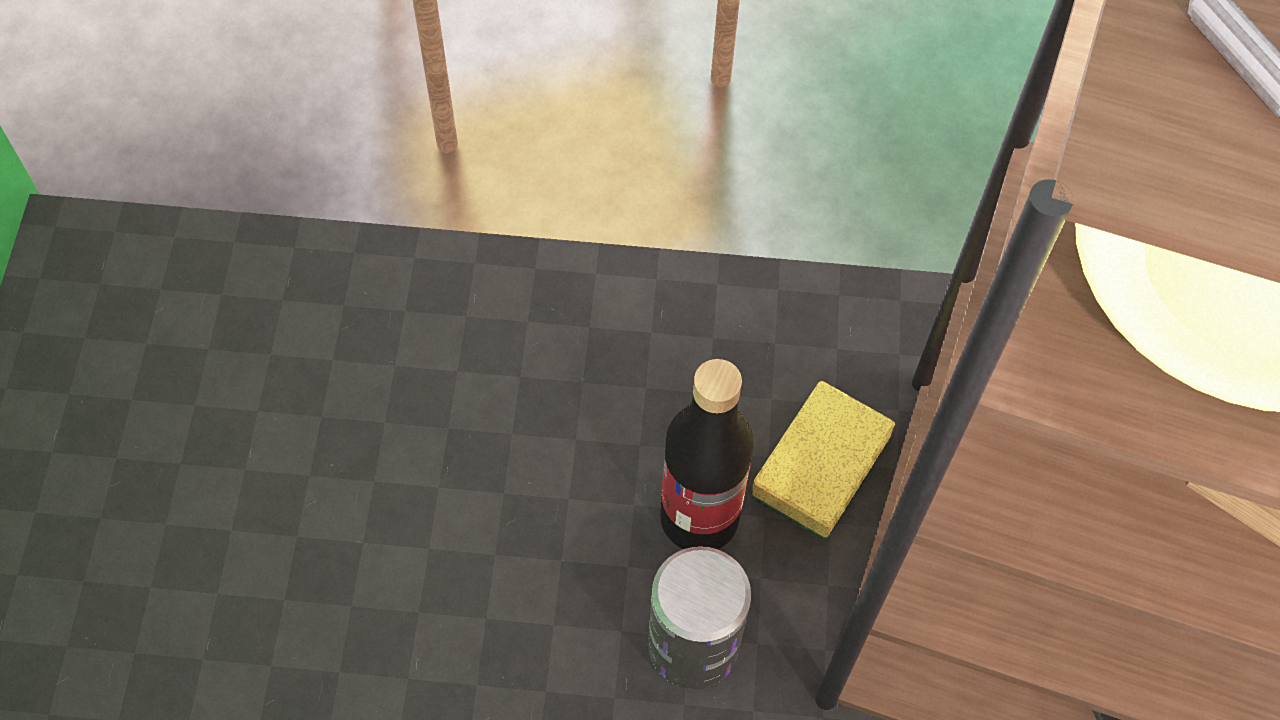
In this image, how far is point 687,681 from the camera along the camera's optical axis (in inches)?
44.45

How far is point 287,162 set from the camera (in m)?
2.085

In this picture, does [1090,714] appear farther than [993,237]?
Yes

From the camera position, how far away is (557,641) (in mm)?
1164

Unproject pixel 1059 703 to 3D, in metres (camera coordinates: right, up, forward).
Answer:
(0.299, -0.245, 1.138)

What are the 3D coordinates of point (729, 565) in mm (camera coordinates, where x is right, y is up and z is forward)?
(60, -137, 1064)

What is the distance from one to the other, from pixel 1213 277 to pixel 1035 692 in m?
0.495

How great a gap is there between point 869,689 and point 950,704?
0.191 feet

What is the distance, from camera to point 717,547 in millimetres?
1194

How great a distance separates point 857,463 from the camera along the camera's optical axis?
3.935 feet

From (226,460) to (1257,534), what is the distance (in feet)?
2.451

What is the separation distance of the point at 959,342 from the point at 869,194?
3.933ft

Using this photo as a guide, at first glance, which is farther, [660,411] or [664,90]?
[664,90]

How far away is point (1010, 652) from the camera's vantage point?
988 millimetres

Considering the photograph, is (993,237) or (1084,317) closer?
(1084,317)

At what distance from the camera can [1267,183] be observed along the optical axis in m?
0.566

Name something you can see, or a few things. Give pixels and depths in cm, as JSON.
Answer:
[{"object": "sponge", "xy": [822, 460], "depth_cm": 120.0}]

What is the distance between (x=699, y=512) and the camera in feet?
3.690
